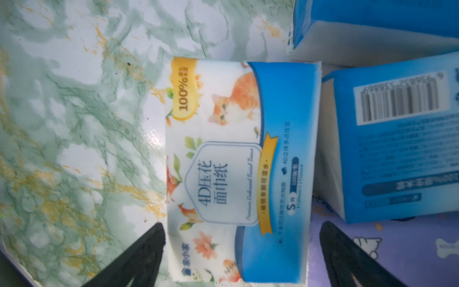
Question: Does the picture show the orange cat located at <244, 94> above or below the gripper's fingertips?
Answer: above

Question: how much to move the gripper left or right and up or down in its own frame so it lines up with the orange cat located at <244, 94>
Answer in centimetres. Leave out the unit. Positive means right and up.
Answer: 0.2, 7.0

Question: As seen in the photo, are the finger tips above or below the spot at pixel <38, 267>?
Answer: above

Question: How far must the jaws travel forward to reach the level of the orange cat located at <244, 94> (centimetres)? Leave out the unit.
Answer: 2.4

